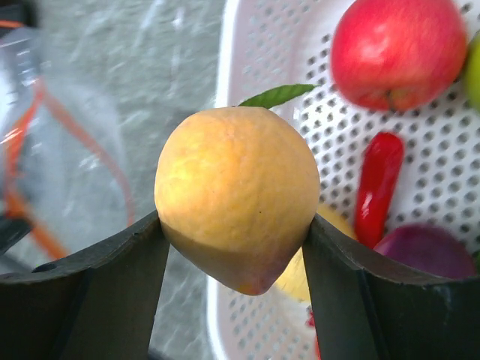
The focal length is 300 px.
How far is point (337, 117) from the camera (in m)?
0.25
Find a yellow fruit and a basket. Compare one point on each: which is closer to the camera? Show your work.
Yellow fruit: at (237, 180), depth ≈ 10.5 cm
Basket: at (275, 40), depth ≈ 23.9 cm
Compare the depths: 10.5 < 23.9
Answer: yellow fruit
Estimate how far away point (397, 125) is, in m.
0.23
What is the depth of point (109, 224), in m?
0.41
